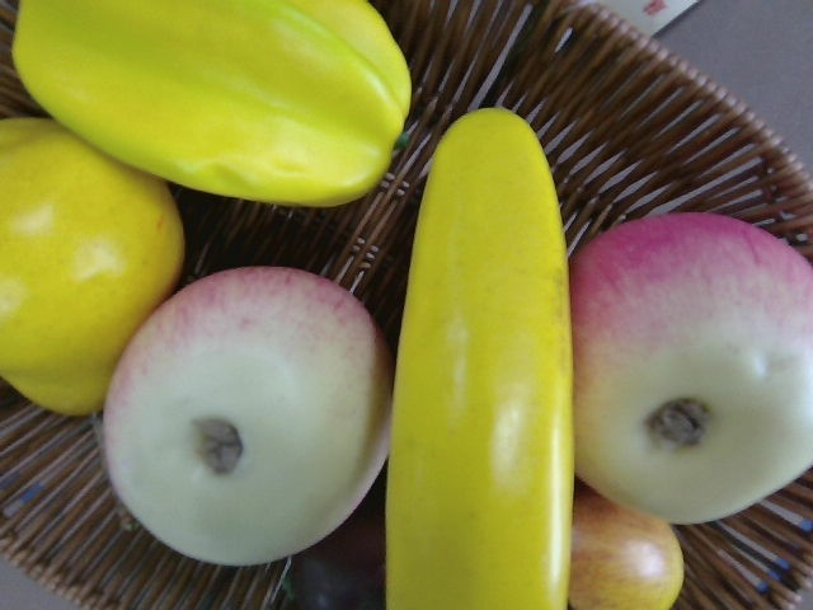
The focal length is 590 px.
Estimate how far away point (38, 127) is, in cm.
14.6
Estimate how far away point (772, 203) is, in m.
0.170
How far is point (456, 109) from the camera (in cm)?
19.3
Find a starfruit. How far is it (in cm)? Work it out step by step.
Pixel: (263, 101)
Opposite edges: (38, 102), (409, 102)
Apparent size = 409 - 38 = 371 px
Real size ~ 9.3 cm
Distance = focal length * real size / apparent size = 590 * 9.3 / 371 = 14.8 cm
